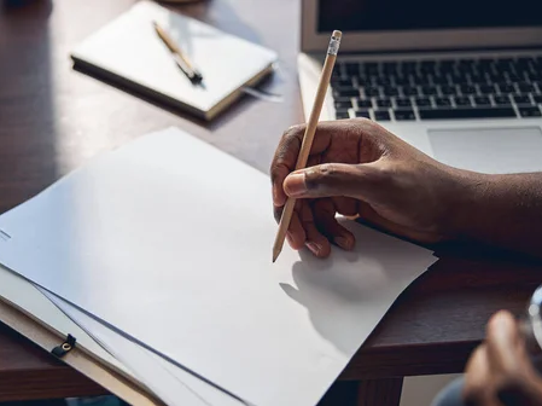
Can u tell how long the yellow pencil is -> about 7.6 inches
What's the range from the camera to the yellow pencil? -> about 41.7 inches
